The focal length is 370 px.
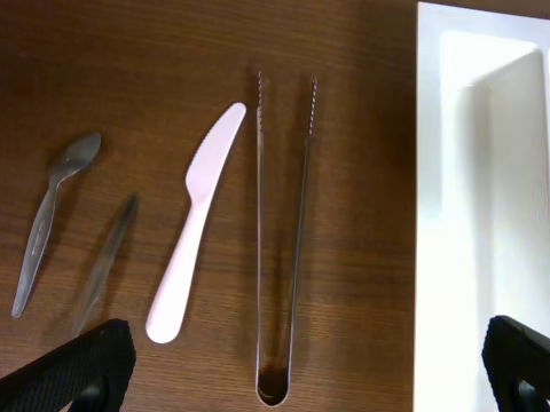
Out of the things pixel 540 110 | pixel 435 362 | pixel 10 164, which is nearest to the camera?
pixel 435 362

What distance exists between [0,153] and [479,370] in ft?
1.20

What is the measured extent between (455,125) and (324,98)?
0.10m

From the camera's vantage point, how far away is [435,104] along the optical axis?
0.23 m

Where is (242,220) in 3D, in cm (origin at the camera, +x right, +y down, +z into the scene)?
(-2.2, 1.0, 26.4)

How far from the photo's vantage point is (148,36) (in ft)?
0.95

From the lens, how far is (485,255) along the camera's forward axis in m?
0.26

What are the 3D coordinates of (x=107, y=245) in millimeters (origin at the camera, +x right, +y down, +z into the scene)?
(-111, 27, 260)

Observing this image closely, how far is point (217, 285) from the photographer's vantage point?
0.841ft

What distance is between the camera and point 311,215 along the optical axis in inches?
10.46

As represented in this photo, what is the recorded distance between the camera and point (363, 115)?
0.28 meters

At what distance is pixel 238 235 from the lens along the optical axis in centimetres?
26.2

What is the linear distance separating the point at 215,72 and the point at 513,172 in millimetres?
230

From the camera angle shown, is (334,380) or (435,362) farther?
(334,380)

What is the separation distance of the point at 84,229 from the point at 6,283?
0.06 metres

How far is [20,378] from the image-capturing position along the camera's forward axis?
69 mm

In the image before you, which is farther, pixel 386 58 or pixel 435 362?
pixel 386 58

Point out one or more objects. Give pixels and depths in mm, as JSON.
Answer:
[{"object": "metal spoon", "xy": [49, 218], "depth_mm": 263}, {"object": "white plastic knife", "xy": [197, 218], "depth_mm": 260}]
